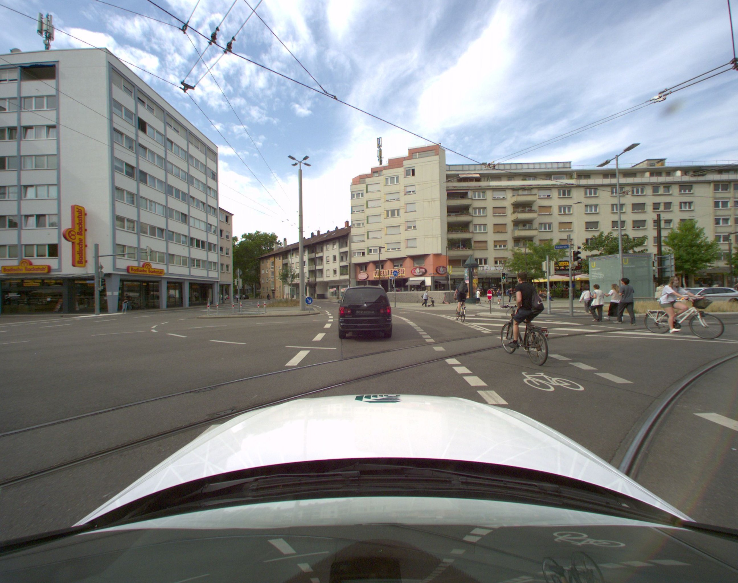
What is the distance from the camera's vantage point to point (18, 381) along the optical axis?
4937 mm

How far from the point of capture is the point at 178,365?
5909 millimetres

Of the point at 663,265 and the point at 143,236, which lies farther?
the point at 143,236

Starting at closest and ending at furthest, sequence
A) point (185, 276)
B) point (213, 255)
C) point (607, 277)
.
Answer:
point (607, 277)
point (185, 276)
point (213, 255)

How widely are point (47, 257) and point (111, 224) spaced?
22.3 feet

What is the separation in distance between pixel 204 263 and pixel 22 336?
107 ft

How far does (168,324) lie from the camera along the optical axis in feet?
47.6

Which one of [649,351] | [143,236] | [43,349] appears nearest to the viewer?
[649,351]

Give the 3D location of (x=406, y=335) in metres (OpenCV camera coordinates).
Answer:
(1.10, 1.54, 9.51)

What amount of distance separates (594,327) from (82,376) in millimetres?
14799

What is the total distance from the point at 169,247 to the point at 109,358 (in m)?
33.6

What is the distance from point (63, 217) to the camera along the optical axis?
86.1ft

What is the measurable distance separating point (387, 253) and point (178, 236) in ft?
96.3

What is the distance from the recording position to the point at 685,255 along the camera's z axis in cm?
2610

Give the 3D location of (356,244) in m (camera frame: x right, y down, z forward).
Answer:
(-3.38, -8.47, 52.47)

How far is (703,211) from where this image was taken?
1764 inches

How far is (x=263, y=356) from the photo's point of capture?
6.72m

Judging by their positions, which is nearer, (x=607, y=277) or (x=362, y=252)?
(x=607, y=277)

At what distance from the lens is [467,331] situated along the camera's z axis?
10077mm

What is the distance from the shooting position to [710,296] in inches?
598

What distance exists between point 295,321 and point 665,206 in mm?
61551

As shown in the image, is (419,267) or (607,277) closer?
(607,277)

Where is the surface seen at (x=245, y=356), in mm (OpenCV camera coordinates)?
(-3116, 1595, 6663)
